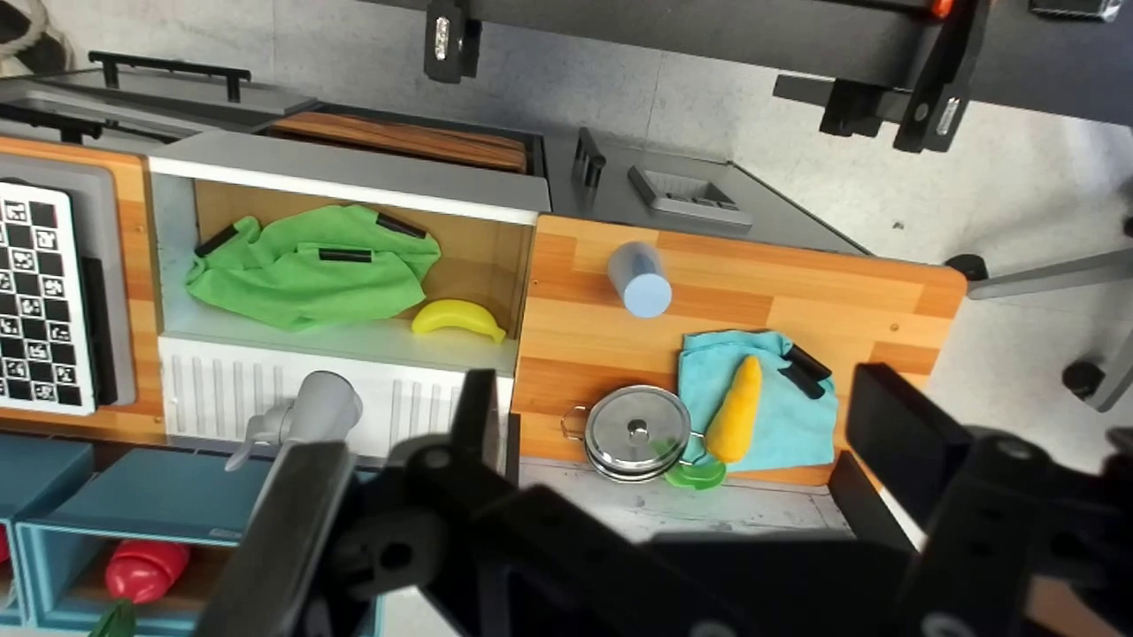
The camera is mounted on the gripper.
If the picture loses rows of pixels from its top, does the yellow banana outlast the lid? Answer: No
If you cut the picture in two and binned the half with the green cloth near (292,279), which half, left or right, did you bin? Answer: Left
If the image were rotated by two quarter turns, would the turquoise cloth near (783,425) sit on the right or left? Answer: Left
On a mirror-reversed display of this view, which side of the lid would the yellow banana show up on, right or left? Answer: Right
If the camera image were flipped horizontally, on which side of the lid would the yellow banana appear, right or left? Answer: Right
